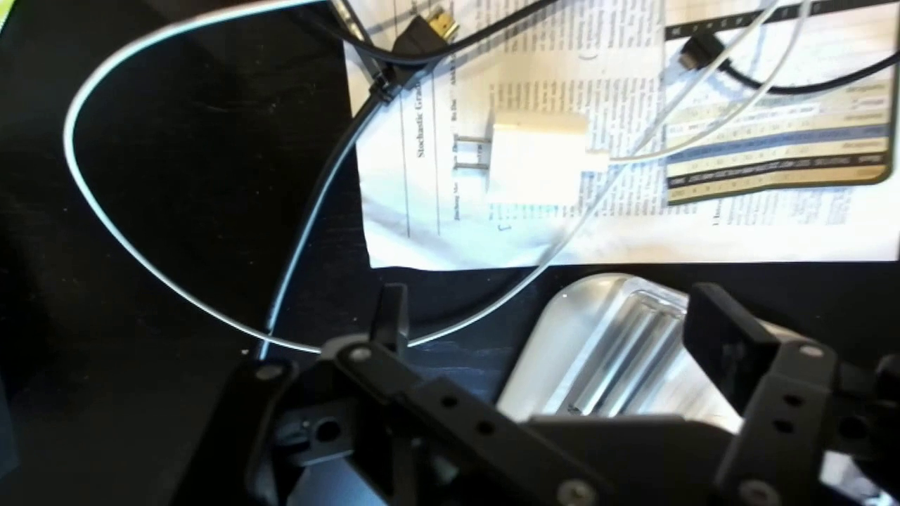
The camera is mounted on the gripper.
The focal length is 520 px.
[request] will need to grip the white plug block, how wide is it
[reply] About 61 mm.
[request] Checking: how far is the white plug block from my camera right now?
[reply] Somewhere near 260 mm.
